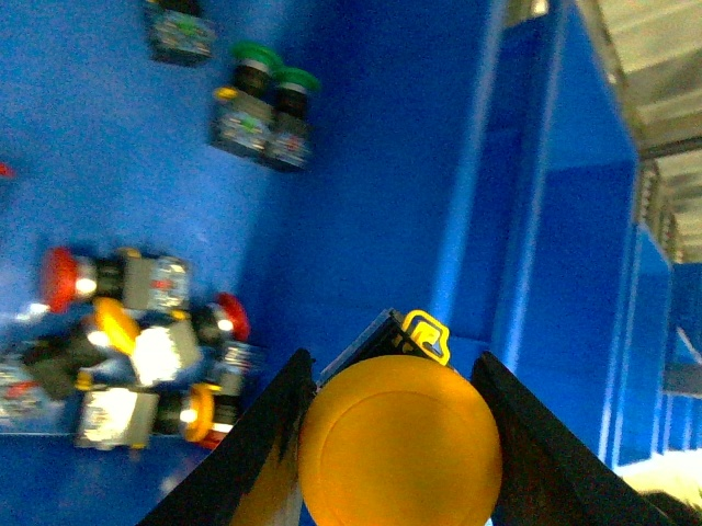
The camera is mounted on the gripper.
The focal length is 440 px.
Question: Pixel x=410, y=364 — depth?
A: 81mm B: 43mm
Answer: A: 81mm

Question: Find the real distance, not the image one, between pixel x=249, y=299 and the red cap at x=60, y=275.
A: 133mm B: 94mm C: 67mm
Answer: A: 133mm

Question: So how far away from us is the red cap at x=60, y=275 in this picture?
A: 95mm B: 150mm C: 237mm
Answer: C: 237mm

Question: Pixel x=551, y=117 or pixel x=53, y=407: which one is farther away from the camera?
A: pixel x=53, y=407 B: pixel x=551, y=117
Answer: B: pixel x=551, y=117

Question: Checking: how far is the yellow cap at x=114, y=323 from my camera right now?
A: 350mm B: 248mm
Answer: B: 248mm

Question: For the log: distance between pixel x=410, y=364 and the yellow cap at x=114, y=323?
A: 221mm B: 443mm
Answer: A: 221mm

